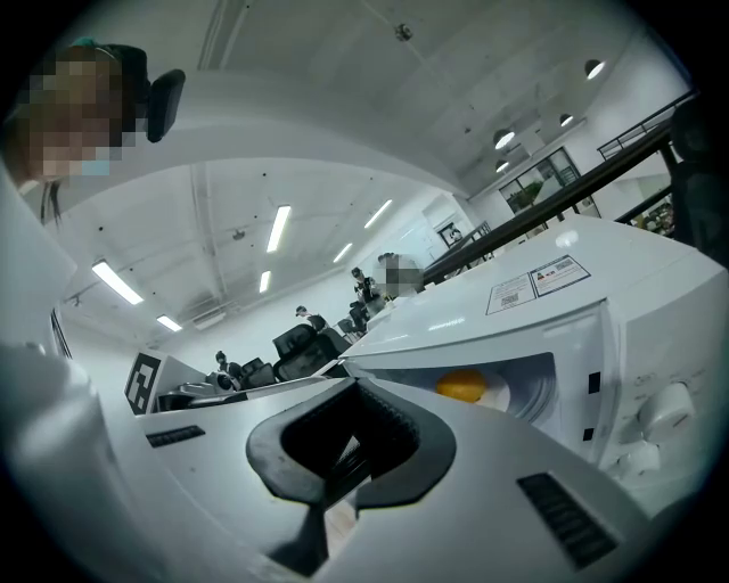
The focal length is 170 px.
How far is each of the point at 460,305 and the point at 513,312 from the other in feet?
0.29

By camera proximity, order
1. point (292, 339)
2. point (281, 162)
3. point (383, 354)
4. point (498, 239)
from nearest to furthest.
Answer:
point (383, 354) → point (498, 239) → point (292, 339) → point (281, 162)

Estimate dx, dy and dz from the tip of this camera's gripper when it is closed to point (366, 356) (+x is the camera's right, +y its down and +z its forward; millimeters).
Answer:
(11, 43, 141)

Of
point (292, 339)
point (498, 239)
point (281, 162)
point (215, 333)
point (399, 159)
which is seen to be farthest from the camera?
point (215, 333)

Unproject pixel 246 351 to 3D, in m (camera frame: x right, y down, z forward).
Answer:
(-2.833, 1.426, 3.605)

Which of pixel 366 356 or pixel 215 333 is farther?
pixel 215 333

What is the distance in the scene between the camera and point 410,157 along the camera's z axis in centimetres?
194.5

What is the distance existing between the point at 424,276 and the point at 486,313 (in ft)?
2.85

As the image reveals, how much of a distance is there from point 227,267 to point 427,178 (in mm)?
4295

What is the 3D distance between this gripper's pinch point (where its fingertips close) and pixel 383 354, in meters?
0.12

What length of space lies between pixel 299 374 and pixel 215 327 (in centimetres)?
415.3

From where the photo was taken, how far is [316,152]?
1.09 meters

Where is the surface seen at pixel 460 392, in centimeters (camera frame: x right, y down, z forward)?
(15.8, 16.2, 23.5)

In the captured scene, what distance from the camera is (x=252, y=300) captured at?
4115 millimetres

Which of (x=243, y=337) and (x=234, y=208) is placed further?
(x=243, y=337)

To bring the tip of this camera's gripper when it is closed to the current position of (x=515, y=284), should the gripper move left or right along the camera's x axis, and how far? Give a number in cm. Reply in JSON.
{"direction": "right", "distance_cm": 17.2}

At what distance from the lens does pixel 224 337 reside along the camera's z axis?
3.55 m

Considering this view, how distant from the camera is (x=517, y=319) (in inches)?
4.16

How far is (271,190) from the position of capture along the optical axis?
2.46m

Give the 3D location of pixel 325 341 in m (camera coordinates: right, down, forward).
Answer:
(-0.286, 0.364, 1.253)

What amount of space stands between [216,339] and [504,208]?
8571 millimetres

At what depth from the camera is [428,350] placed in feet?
0.54

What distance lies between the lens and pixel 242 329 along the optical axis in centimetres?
377.4

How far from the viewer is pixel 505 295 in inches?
5.85

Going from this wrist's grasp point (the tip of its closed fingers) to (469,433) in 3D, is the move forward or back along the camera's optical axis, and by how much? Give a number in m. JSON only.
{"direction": "back", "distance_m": 0.061}

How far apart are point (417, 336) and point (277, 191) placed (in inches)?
131.68
